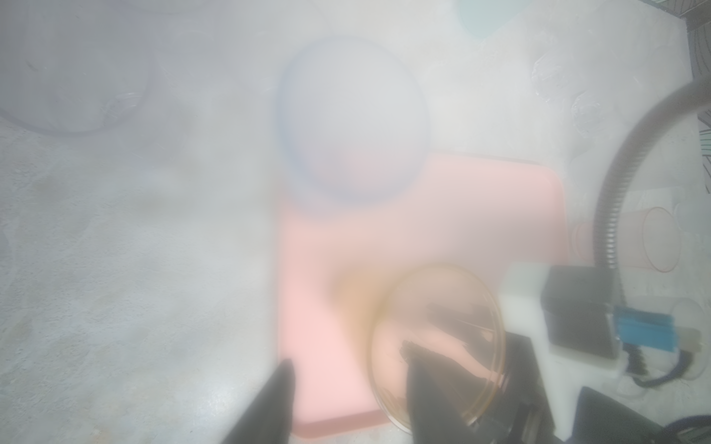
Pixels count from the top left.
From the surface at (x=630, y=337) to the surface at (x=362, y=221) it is 20.3 cm.
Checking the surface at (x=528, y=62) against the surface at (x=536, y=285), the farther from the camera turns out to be the surface at (x=528, y=62).
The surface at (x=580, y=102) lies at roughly 37.6 cm from the camera.
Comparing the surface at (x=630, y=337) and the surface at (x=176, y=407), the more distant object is the surface at (x=176, y=407).
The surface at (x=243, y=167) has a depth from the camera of 24.4 cm.
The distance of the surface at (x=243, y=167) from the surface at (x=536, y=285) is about 24.6 cm.
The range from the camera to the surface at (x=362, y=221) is 27.2 cm.
